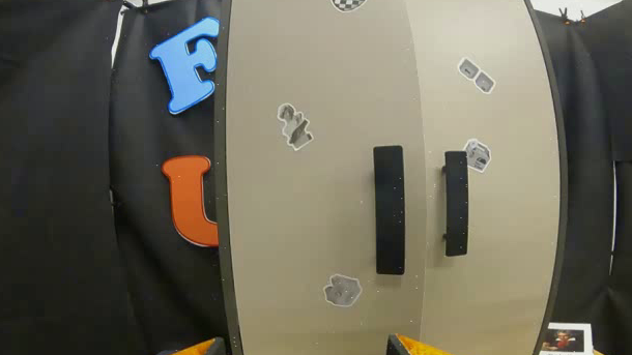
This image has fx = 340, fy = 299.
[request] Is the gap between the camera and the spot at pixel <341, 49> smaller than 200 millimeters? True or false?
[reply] False
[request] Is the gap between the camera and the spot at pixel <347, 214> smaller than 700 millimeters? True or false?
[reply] True
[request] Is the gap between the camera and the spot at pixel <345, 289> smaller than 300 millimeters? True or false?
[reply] False
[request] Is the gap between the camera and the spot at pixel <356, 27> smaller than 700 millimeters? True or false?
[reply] True
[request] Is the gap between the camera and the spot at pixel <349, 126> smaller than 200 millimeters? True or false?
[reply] False
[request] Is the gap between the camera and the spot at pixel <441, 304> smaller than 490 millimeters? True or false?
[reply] True
